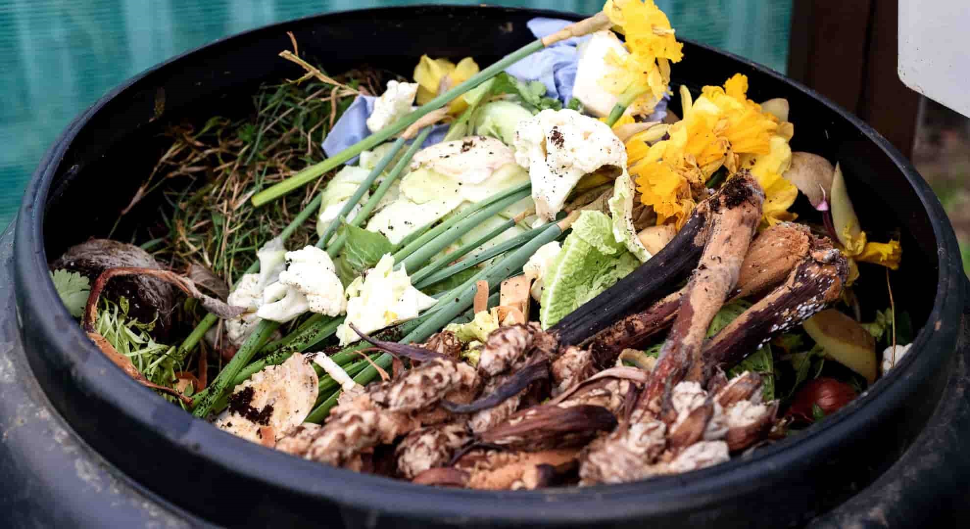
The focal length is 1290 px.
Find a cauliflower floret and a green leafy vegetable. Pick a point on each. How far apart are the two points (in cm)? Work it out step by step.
Cauliflower floret: at (565, 155), depth ≈ 96.6 cm
Green leafy vegetable: at (584, 267), depth ≈ 93.7 cm
Offset in the image plane ≈ 8.5 cm
Depth offset = 96.6 − 93.7 = 2.9 cm
Straight-line distance = √(offset in the image plane² + depth offset²) = √(8.5² + 2.9²) = 9.0 cm
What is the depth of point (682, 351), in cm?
81.6
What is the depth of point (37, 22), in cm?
135.4
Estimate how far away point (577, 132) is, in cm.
97.2
